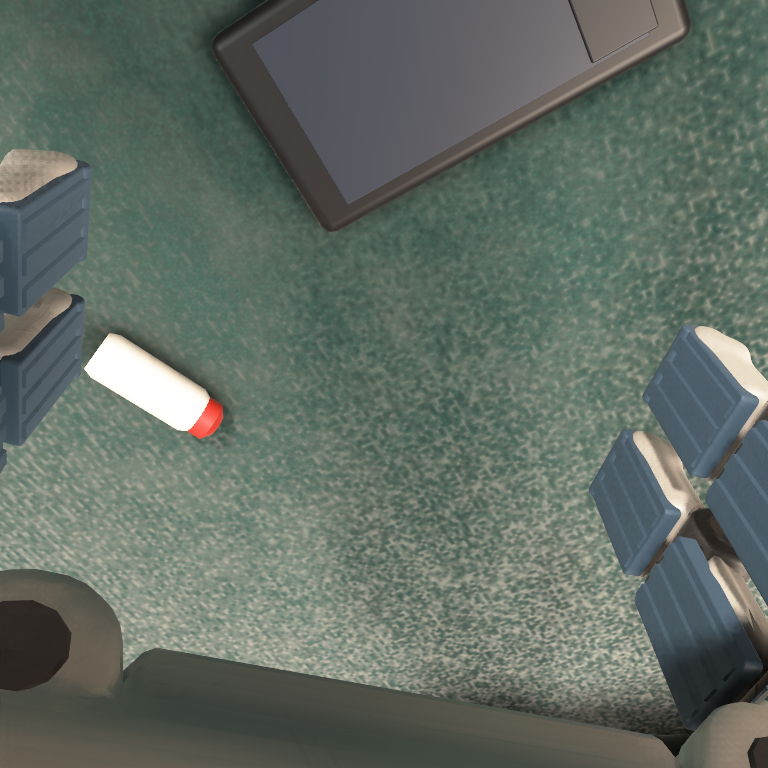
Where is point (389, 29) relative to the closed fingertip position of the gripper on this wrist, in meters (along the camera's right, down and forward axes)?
(0.004, -0.132, 0.126)

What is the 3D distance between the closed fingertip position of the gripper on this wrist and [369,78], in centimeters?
17.9

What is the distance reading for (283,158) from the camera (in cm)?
30.3

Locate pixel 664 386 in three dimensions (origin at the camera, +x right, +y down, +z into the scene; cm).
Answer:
(5.9, 0.1, 14.6)

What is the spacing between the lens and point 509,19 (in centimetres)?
27.2

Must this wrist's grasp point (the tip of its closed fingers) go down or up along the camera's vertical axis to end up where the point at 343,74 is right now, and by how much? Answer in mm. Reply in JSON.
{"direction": "up", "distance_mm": 119}

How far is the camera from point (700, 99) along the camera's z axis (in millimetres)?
299

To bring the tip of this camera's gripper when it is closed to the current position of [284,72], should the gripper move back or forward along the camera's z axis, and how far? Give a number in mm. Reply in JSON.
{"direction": "forward", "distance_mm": 134}

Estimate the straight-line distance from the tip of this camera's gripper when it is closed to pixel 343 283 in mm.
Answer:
202

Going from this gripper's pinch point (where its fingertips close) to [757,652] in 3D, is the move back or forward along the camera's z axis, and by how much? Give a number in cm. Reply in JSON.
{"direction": "back", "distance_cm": 3.3}

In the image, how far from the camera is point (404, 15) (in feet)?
0.892

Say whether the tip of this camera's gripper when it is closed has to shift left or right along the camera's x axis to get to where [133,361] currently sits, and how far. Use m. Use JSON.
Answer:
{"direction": "left", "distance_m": 0.124}

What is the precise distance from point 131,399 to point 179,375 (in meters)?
0.027

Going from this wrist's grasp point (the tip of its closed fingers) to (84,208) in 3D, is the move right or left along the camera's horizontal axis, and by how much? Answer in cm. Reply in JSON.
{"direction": "left", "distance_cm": 5.4}

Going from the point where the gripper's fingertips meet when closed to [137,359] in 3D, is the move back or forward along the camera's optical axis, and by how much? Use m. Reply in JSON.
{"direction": "forward", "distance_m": 0.201}

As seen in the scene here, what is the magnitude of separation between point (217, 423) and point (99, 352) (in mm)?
69

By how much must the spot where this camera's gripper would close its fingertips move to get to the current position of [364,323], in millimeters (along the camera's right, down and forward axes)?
(-8, -23, 209)

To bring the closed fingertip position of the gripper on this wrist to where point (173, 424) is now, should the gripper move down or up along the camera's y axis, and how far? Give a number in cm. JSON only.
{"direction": "down", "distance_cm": 2.9}

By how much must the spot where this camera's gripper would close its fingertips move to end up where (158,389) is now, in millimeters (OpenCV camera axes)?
(-113, 11, 204)

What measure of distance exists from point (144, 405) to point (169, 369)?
2.2cm
